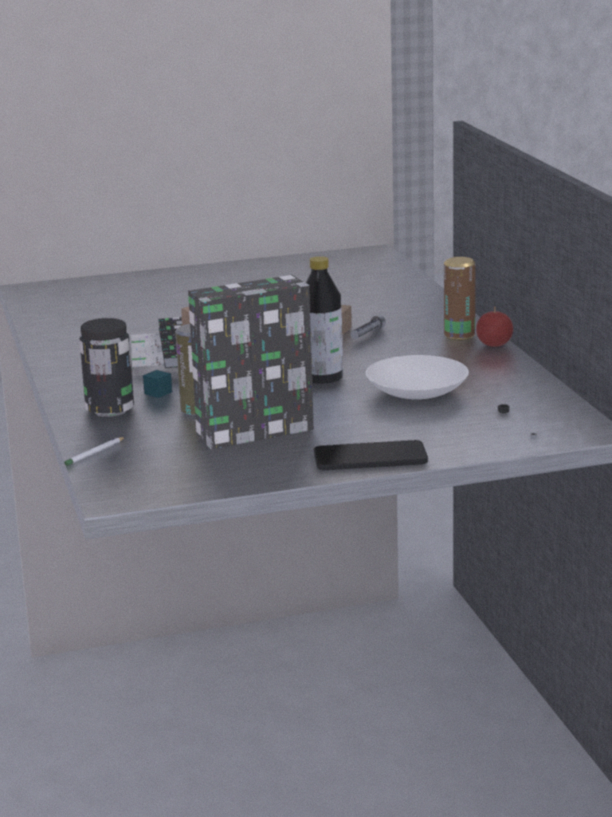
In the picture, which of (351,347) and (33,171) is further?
(33,171)

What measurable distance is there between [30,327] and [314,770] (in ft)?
3.171

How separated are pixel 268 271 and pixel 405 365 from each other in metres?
0.667

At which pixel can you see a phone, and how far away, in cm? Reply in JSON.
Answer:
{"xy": [370, 455], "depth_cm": 232.0}

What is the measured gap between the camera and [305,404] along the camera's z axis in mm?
2419

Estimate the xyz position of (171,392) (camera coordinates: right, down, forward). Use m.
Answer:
(-0.212, -0.026, 2.606)

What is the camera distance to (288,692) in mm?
3321

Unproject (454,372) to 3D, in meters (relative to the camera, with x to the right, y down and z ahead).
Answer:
(0.234, -0.057, 2.597)

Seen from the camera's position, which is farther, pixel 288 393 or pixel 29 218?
pixel 29 218

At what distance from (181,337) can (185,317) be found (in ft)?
0.981

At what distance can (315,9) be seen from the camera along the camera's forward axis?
3.180 m

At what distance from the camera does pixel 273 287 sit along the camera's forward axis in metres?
2.352

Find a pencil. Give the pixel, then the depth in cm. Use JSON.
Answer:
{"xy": [92, 451], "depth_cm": 237.3}

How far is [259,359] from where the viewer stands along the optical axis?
2365mm

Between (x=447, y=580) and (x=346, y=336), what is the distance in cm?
108.2

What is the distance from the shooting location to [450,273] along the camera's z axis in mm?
2759

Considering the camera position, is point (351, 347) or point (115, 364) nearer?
point (115, 364)

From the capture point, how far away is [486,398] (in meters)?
2.537

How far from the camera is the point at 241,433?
2391mm
